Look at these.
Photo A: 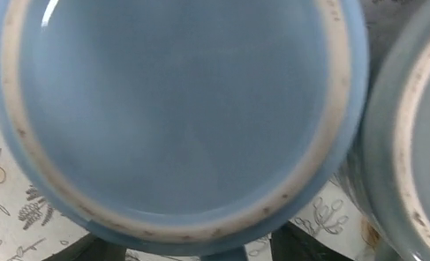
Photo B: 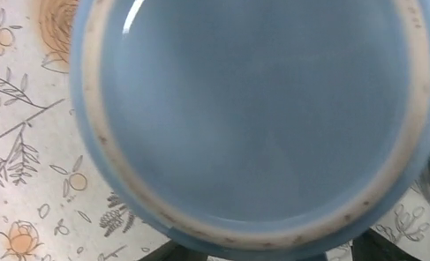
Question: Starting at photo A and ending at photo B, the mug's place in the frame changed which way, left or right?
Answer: right

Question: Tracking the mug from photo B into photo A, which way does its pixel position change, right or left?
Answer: left

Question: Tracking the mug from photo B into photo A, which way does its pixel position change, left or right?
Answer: left

